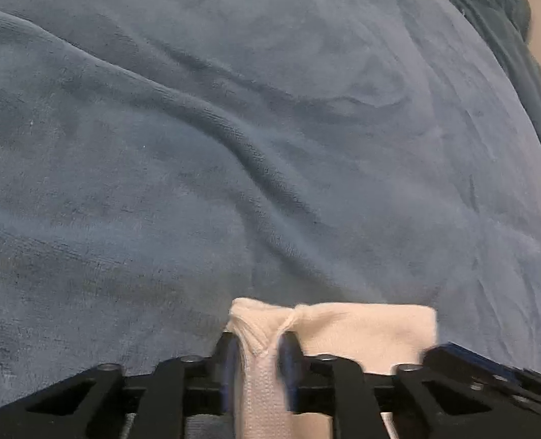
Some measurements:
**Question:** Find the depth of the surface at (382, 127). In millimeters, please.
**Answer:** 298 millimeters

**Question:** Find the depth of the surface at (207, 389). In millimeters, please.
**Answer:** 87 millimeters

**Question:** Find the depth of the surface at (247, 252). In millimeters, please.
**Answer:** 199 millimeters

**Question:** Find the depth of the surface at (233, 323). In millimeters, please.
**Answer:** 167 millimeters

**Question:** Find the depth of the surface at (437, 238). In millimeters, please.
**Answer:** 278 millimeters

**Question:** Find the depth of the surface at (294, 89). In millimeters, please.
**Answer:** 266 millimeters

